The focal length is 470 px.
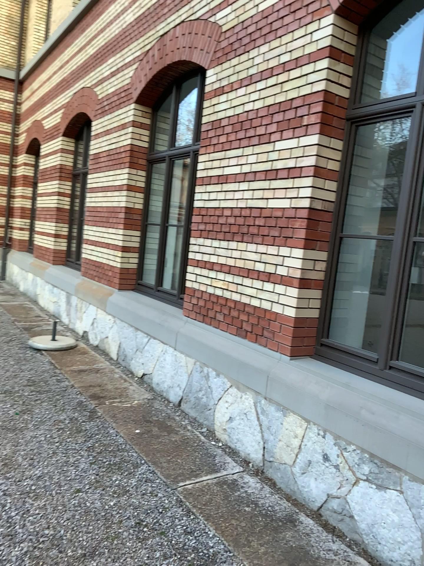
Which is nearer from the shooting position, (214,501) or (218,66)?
(214,501)

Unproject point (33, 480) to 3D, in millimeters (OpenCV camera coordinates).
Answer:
(-1112, 1266, 2920)

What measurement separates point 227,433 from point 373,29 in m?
3.14

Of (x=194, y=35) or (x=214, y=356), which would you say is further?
(x=194, y=35)

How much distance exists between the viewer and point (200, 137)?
4457 millimetres

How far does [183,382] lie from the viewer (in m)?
4.33

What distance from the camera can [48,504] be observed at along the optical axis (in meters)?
2.69

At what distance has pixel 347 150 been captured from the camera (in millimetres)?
3307

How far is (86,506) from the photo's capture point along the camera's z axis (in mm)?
2699

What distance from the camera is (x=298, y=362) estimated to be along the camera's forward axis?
329cm

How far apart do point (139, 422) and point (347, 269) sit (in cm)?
210

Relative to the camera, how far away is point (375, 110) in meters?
3.07

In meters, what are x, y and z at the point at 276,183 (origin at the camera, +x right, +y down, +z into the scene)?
(0.49, -0.70, 3.51)

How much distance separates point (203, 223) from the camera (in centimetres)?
431

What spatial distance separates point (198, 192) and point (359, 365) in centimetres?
220

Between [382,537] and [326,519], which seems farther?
[326,519]

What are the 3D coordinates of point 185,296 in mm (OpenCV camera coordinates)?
(-246, 186, 4484)

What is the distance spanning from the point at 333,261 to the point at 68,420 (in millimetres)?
2472

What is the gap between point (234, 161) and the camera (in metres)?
3.96

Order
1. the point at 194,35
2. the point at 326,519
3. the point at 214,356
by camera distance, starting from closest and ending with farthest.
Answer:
the point at 326,519 < the point at 214,356 < the point at 194,35

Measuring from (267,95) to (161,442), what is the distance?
2800mm

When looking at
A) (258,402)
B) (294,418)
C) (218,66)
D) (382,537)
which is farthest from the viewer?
(218,66)

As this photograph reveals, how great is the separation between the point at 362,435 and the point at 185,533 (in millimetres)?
1112
